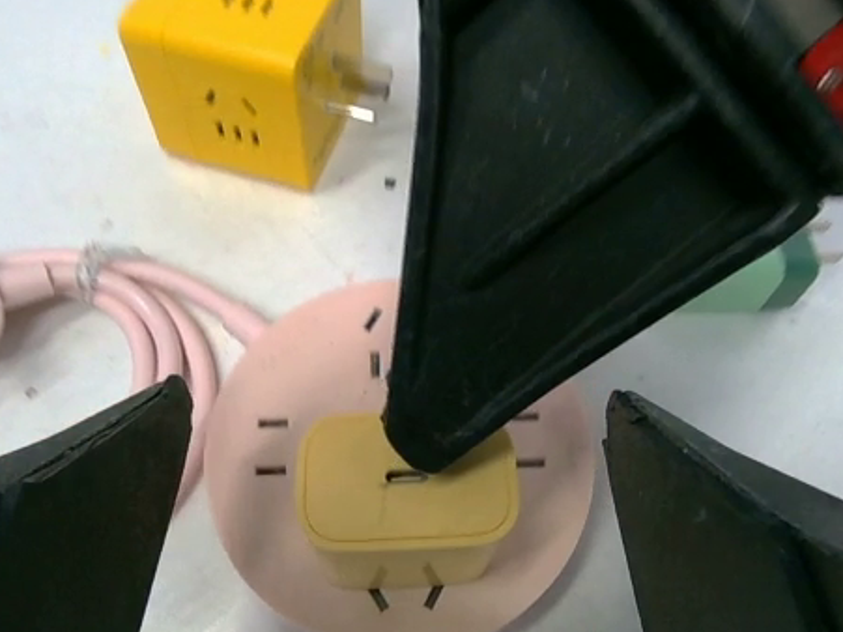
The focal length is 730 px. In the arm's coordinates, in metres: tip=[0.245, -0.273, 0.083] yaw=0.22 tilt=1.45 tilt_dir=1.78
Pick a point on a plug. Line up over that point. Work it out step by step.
Plug: at (243, 30)
Going straight down, the gripper lands at: (396, 403)
Gap right in the image ≈ -0.050 m
Gap up in the image ≈ 0.124 m
Image right, in the arm's axes = (cos(yaw), sin(yaw)) = (cos(0.22), sin(0.22)) = (0.976, 0.218)
Image up, in the arm's axes = (-sin(yaw), cos(yaw)) = (-0.218, 0.976)
Move = gap right × image right + gap up × image up = -0.050 × (0.976, 0.218) + 0.124 × (-0.218, 0.976) = (-0.076, 0.110) m
Goal = tip + move = (0.245, -0.273) + (-0.076, 0.110) = (0.169, -0.163) m
Length of the move = √((-0.076)² + 0.110²) = 0.134 m
Already lined up (within 0.02 m)? 0.134 ≥ 0.02, so no
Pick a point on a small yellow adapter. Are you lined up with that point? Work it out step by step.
Small yellow adapter: at (387, 526)
Going straight down, the gripper lands at: (396, 403)
Gap right in the image ≈ -0.002 m
Gap up in the image ≈ -0.025 m
Image right, in the arm's axes = (cos(yaw), sin(yaw)) = (cos(0.22), sin(0.22)) = (0.976, 0.218)
Image up, in the arm's axes = (-sin(yaw), cos(yaw)) = (-0.218, 0.976)
Move = gap right × image right + gap up × image up = -0.002 × (0.976, 0.218) + (-0.025) × (-0.218, 0.976) = (0.003, -0.025) m
Goal = tip + move = (0.245, -0.273) + (0.003, -0.025) = (0.248, -0.298) m
Length of the move = √(0.003² + (-0.025)²) = 0.025 m
Lined up (within 0.02 m)? 0.025 ≥ 0.02, so no
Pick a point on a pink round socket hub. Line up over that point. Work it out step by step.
Pink round socket hub: at (318, 363)
Going straight down, the gripper lands at: (396, 403)
Gap right in the image ≈ -0.022 m
Gap up in the image ≈ 0.031 m
Image right, in the arm's axes = (cos(yaw), sin(yaw)) = (cos(0.22), sin(0.22)) = (0.976, 0.218)
Image up, in the arm's axes = (-sin(yaw), cos(yaw)) = (-0.218, 0.976)
Move = gap right × image right + gap up × image up = -0.022 × (0.976, 0.218) + 0.031 × (-0.218, 0.976) = (-0.028, 0.025) m
Goal = tip + move = (0.245, -0.273) + (-0.028, 0.025) = (0.217, -0.248) m
Length of the move = √((-0.028)² + 0.025²) = 0.038 m
Already lined up (within 0.02 m)? 0.038 ≥ 0.02, so no
